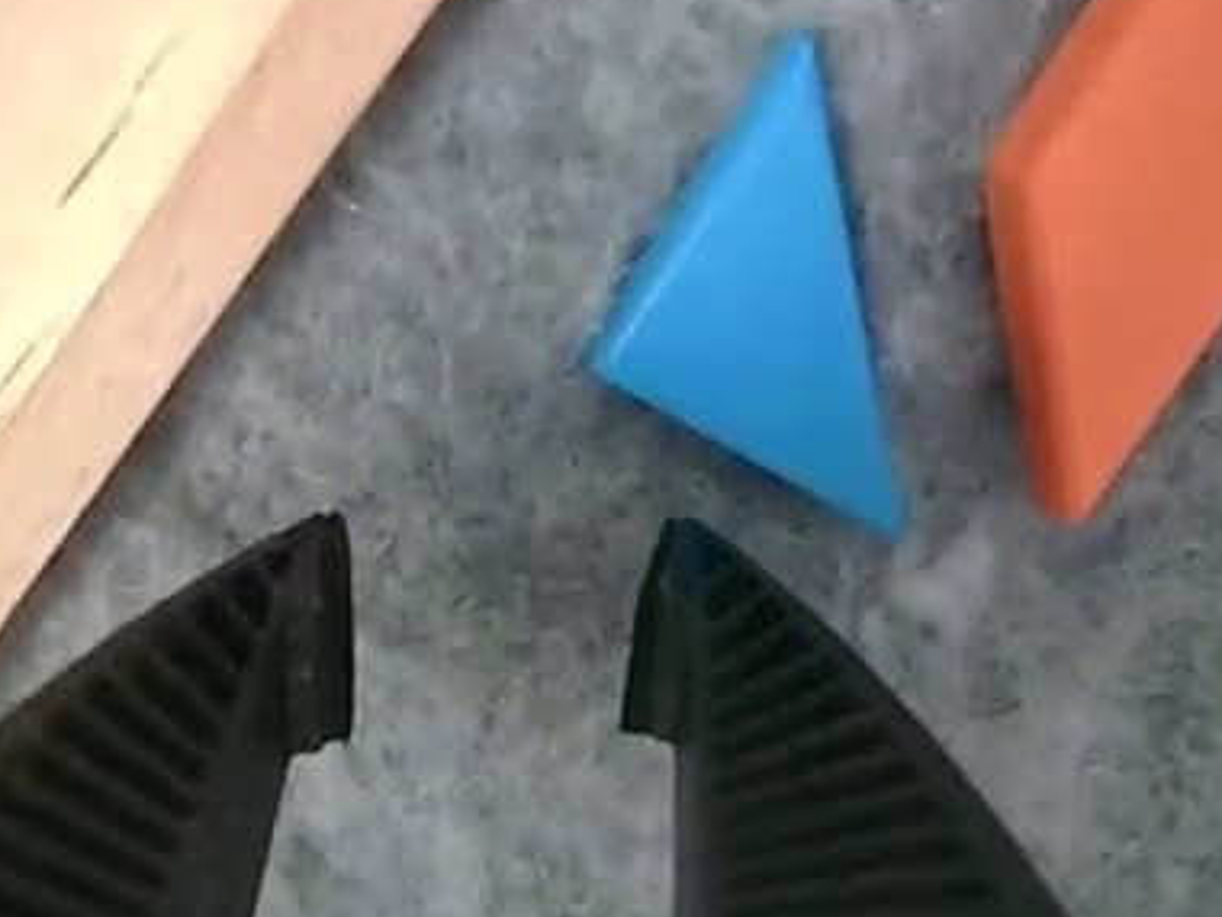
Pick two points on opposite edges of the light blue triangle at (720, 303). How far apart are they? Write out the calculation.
Real size ≈ 2.4 cm
Edges: (599, 324), (862, 280)
Apparent size = √((862 − 599)² + (324 − 280)²) = 267 px
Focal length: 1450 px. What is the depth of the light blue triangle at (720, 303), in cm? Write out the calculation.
Distance from the camera = focal length × real size ÷ apparent size = 1450 × 2.4 ÷ 267 = 13.0 cm
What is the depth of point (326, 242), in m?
0.133
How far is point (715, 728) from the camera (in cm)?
10.3
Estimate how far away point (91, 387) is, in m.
0.128
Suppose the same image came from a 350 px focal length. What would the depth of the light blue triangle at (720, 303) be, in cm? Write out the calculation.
Distance from the camera = focal length × real size ÷ apparent size = 350 × 2.4 ÷ 267 = 3.1 cm
